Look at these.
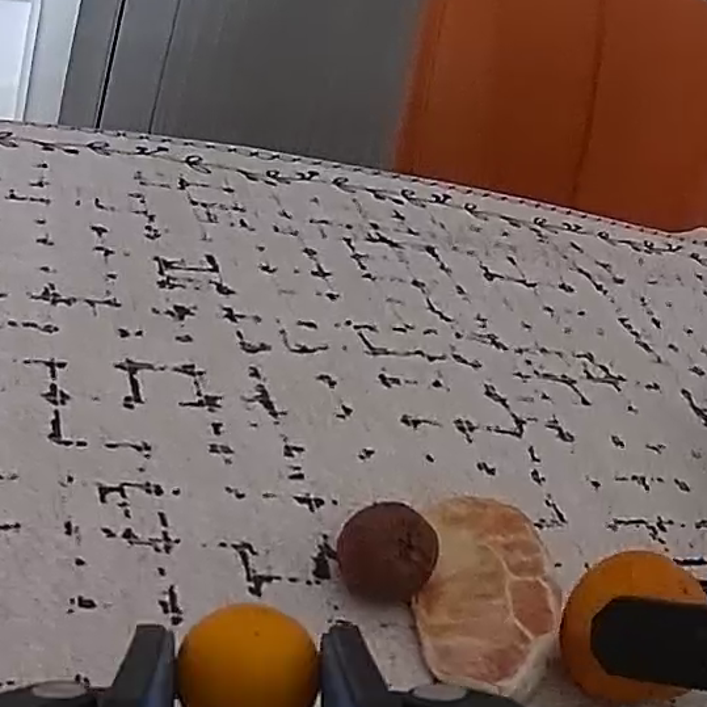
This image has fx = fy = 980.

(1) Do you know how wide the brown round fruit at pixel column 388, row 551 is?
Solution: 1.0 inches
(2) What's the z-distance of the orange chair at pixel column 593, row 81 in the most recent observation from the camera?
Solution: 33.0 inches
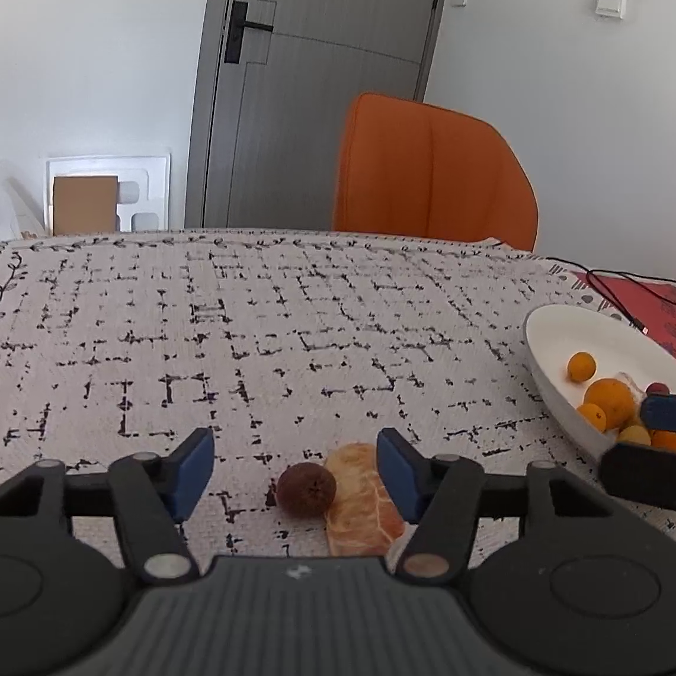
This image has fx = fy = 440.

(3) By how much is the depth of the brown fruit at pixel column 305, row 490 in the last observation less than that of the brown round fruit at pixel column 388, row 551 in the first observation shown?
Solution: 2.4 inches
